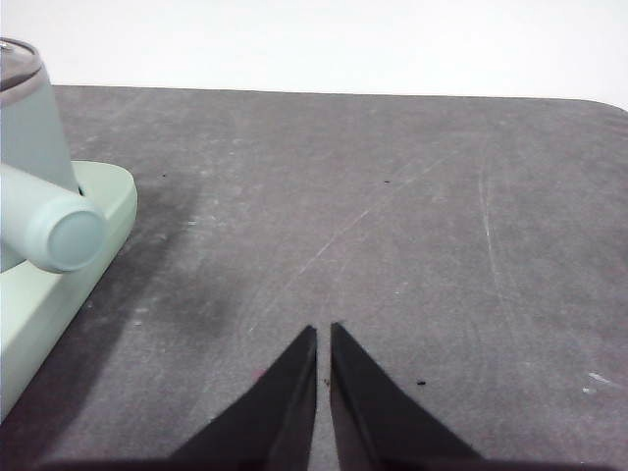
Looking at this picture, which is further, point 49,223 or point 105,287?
point 105,287

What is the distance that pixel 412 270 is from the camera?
329 millimetres

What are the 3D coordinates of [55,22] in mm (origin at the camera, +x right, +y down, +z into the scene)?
(-381, -304, 633)

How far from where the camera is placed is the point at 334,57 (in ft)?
2.132

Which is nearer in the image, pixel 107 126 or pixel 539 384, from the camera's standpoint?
pixel 539 384

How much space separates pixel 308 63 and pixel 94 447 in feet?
1.888

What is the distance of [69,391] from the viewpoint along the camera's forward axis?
0.236 metres

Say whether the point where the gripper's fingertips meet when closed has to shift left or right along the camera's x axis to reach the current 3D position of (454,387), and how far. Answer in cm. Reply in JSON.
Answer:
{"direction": "right", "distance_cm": 7.2}

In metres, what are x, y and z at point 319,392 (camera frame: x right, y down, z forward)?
(-0.001, 0.086, 0.239)

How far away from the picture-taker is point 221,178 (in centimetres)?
44.1

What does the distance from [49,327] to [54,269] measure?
0.246 feet

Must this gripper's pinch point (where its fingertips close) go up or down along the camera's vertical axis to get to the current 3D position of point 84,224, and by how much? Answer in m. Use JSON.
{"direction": "up", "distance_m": 0.033}

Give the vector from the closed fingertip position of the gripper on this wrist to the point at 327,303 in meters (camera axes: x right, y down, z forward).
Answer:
(0.003, 0.017, 0.174)

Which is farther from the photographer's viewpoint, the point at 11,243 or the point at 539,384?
the point at 539,384

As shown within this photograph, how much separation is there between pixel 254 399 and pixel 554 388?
0.734 ft

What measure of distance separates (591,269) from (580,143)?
0.266m

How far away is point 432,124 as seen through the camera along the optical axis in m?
0.582

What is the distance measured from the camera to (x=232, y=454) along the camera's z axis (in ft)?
0.220

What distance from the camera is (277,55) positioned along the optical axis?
65.1cm

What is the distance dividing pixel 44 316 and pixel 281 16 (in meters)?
0.539

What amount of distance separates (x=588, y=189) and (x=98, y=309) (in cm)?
44.4

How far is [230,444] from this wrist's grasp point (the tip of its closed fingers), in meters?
0.056

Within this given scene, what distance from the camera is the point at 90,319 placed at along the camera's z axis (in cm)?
27.9

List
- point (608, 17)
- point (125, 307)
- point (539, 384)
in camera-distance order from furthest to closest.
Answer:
point (608, 17) → point (125, 307) → point (539, 384)

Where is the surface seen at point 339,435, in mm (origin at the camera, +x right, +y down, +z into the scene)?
(4, 48, 107)

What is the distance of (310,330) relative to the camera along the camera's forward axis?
0.115 m

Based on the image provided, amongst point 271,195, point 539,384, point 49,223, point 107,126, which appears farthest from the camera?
point 107,126
